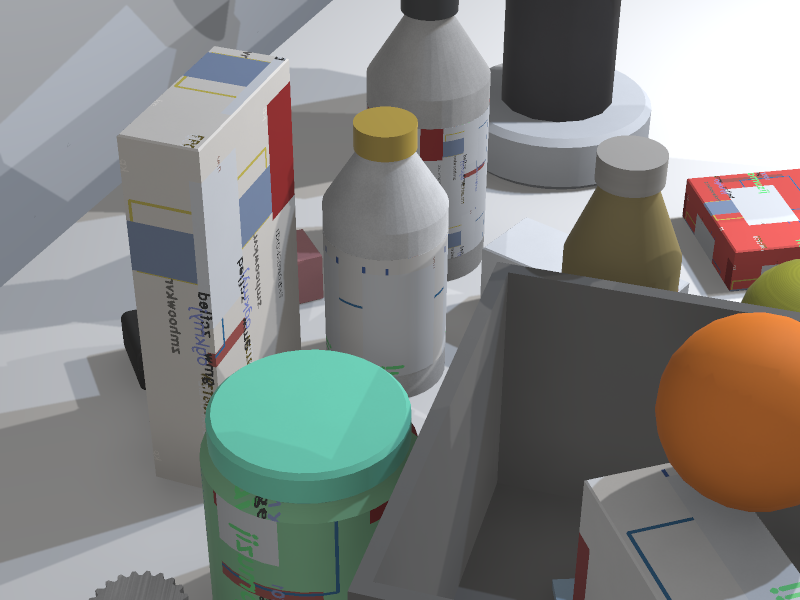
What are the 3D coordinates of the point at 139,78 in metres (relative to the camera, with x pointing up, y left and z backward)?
(0.176, 0.208, -1.213)

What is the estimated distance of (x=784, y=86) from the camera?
104.2 centimetres

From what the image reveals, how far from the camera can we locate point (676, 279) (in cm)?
65.5

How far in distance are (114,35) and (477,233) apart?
1.463 ft

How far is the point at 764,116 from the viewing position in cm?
100.6

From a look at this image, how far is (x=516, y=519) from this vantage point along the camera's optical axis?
0.684m

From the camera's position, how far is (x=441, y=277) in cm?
73.6

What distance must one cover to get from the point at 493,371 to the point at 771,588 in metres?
0.155

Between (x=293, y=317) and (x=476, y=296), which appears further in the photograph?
(x=476, y=296)

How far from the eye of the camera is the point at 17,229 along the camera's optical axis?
1.105m

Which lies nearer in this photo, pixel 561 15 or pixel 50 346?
pixel 50 346

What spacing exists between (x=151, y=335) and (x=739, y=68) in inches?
22.04

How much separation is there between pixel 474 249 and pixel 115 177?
460mm

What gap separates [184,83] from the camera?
0.644 meters

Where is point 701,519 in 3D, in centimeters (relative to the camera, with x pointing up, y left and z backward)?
(-8.3, -11.3, -57.2)

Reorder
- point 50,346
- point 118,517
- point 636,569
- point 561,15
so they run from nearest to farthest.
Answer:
point 636,569, point 118,517, point 50,346, point 561,15

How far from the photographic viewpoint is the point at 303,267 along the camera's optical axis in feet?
2.668
